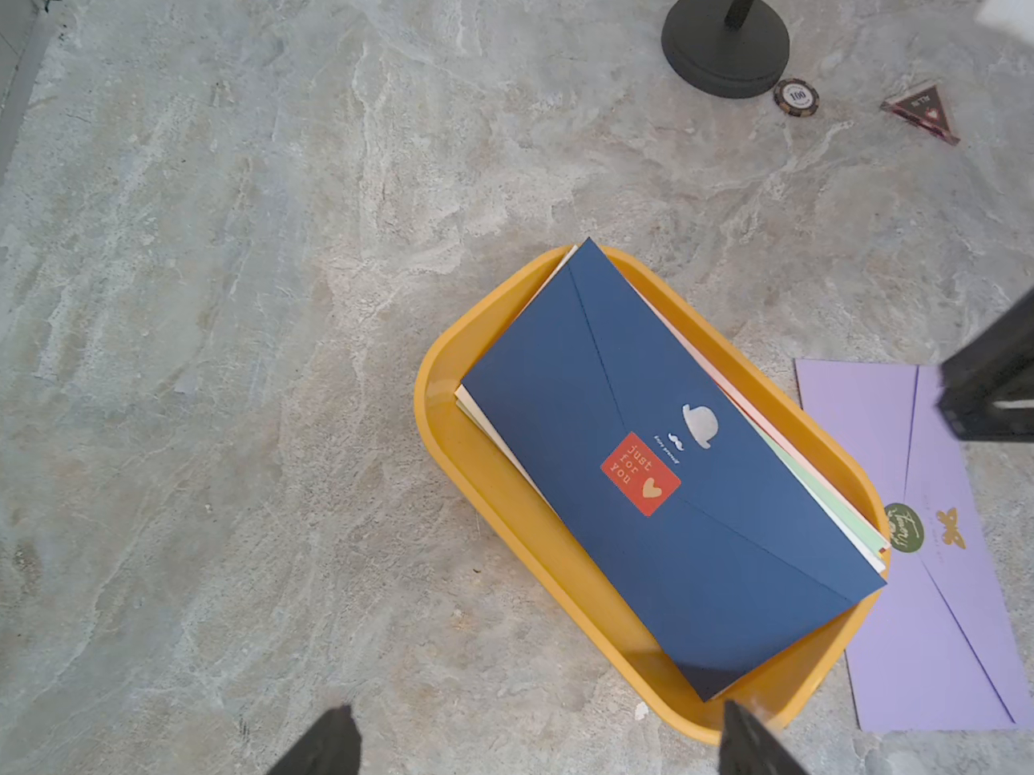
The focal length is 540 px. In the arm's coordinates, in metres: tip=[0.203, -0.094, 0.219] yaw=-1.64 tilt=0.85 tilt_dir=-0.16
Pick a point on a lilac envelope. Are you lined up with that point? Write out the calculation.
Lilac envelope: pixel (939, 676)
Where the gripper would land if lowered straight down: (502, 669)
Offset right in the picture ≈ 0.254 m
Offset up in the picture ≈ -0.004 m
Picture right, in the arm's axes = (cos(yaw), sin(yaw)) = (cos(-1.64), sin(-1.64)) = (-0.069, -0.998)
Picture up, in the arm's axes = (-sin(yaw), cos(yaw)) = (0.998, -0.069)
Move = offset right × picture right + offset up × picture up = 0.254 × (-0.069, -0.998) + (-0.004) × (0.998, -0.069) = (-0.022, -0.253) m
Target = tip + move = (0.203, -0.094) + (-0.022, -0.253) = (0.181, -0.347) m
Length of the move = √((-0.022)² + (-0.253)²) = 0.254 m
Lined up (within 0.02 m)? 0.254 ≥ 0.02, so no
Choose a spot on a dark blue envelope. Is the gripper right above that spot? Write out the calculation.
Dark blue envelope: pixel (708, 535)
Where the gripper would land if lowered straight down: (502, 669)
Offset right in the picture ≈ 0.104 m
Offset up in the picture ≈ 0.060 m
Picture right, in the arm's axes = (cos(yaw), sin(yaw)) = (cos(-1.64), sin(-1.64)) = (-0.069, -0.998)
Picture up, in the arm's axes = (-sin(yaw), cos(yaw)) = (0.998, -0.069)
Move = offset right × picture right + offset up × picture up = 0.104 × (-0.069, -0.998) + 0.060 × (0.998, -0.069) = (0.053, -0.108) m
Target = tip + move = (0.203, -0.094) + (0.053, -0.108) = (0.256, -0.202) m
Length of the move = √(0.053² + (-0.108)²) = 0.120 m
Lined up (within 0.02 m)? 0.120 ≥ 0.02, so no
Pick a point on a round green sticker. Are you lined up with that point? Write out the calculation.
Round green sticker: pixel (906, 532)
Where the gripper would land if lowered straight down: (502, 669)
Offset right in the picture ≈ 0.252 m
Offset up in the picture ≈ 0.073 m
Picture right, in the arm's axes = (cos(yaw), sin(yaw)) = (cos(-1.64), sin(-1.64)) = (-0.069, -0.998)
Picture up, in the arm's axes = (-sin(yaw), cos(yaw)) = (0.998, -0.069)
Move = offset right × picture right + offset up × picture up = 0.252 × (-0.069, -0.998) + 0.073 × (0.998, -0.069) = (0.055, -0.257) m
Target = tip + move = (0.203, -0.094) + (0.055, -0.257) = (0.258, -0.351) m
Length of the move = √(0.055² + (-0.257)²) = 0.263 m
Lined up (within 0.02 m)? 0.263 ≥ 0.02, so no
